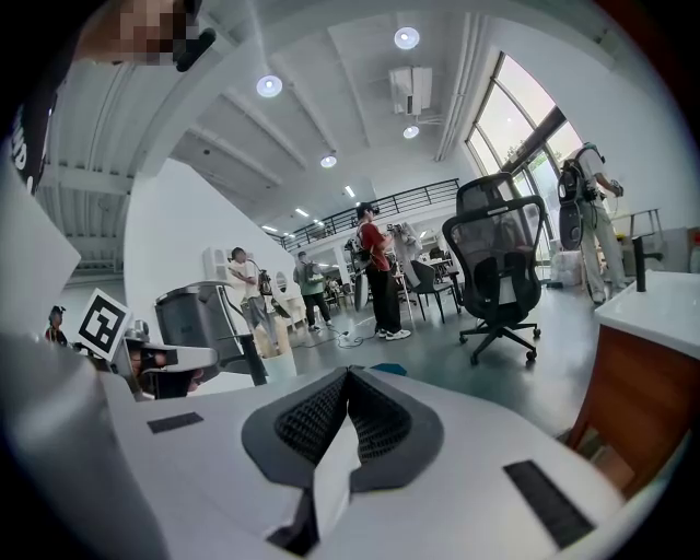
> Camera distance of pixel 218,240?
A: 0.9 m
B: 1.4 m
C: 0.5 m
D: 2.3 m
D: 2.3 m
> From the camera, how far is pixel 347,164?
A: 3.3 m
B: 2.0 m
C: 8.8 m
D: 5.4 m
D: 5.4 m
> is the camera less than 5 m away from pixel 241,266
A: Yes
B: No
A: Yes
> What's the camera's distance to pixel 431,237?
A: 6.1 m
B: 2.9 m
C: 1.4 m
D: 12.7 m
A: 6.1 m
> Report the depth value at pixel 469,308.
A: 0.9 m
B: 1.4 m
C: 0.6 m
A: 0.9 m
